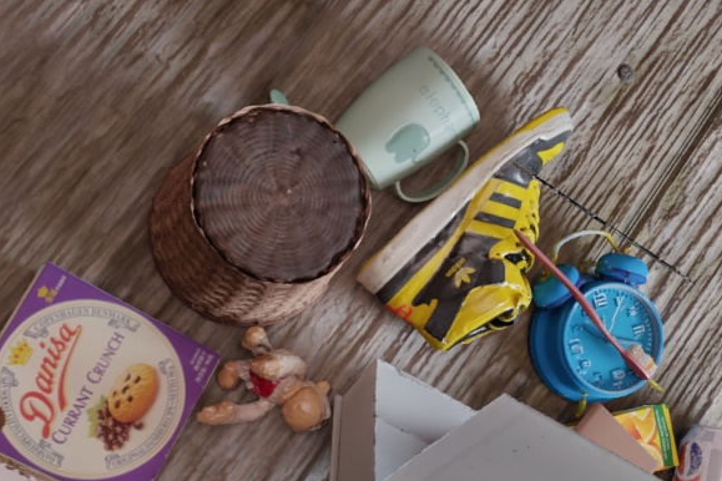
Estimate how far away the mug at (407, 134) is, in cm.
95.5
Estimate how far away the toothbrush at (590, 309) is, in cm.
96.3
